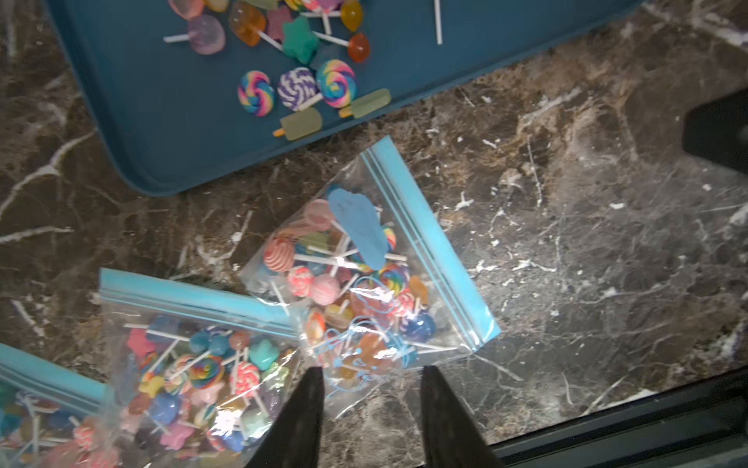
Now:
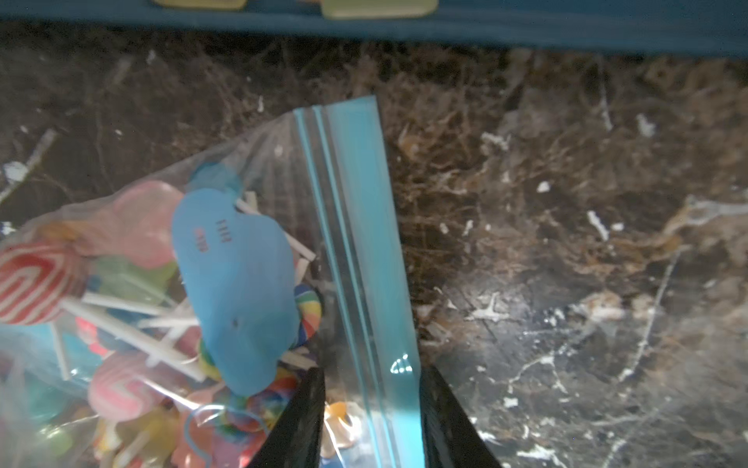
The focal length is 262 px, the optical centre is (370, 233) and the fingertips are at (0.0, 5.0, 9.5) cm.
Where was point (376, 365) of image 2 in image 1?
[428, 251]
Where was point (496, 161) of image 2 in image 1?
[436, 138]
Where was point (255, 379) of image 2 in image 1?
[376, 263]
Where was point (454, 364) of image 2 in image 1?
[459, 235]
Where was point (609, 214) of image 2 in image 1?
[491, 137]
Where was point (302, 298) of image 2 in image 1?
[380, 230]
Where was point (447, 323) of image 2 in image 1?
[448, 217]
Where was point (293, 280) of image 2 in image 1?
[378, 221]
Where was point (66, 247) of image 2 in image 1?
[285, 240]
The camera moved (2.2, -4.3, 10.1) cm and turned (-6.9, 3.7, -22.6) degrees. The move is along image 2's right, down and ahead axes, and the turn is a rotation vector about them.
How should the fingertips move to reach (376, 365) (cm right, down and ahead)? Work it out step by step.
Match in image 1: (428, 251)
Lens distortion: small
With the camera's turn undone = (428, 251) rotated by (6.9, -3.7, 22.6) degrees = (406, 237)
Parallax in y = 237 - 365 = -128 px
Pixels from centre = 237 - 233 = 4 px
Depth = (focal length · move down - pixels from centre · move ahead) / parallax = (262 · (-4.3) - 4 · 10.1) / (-128) = (-1126.6 - 40.4) / (-128) = -1167 / (-128) = 9.1 cm
Right of the camera ≈ 0.2 cm
Down from the camera ≈ 4.3 cm
From the fingertips = (right, down, depth) - fingertips = (0.2, 4.3, 9.1) - (0.0, 5.0, 9.5) = (0.2, -0.7, -0.4) cm
Is that point where the fingertips would close? yes
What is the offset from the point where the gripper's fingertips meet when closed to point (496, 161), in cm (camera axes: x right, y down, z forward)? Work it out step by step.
Match in image 1: (436, 138)
Lens distortion: small, but non-square pixels can throw off triangulation
Depth by eye ≈ 7.8 cm
Right of the camera ≈ 3.8 cm
Down from the camera ≈ -2.0 cm
From the fingertips = (right, down, depth) - fingertips = (3.8, -2.0, 7.8) - (0.0, 5.0, 9.5) = (3.8, -7.0, -1.7) cm
Is that point where the fingertips would close? no
